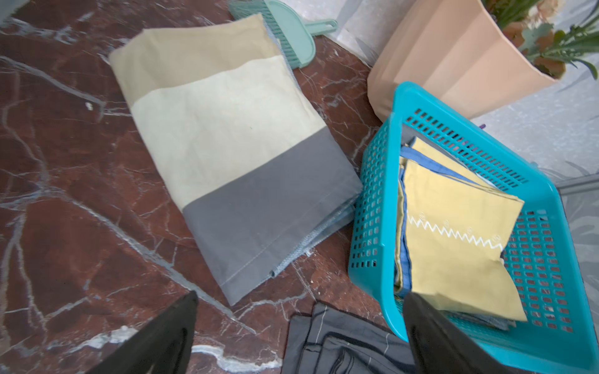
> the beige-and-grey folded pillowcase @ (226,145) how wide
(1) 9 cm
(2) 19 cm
2
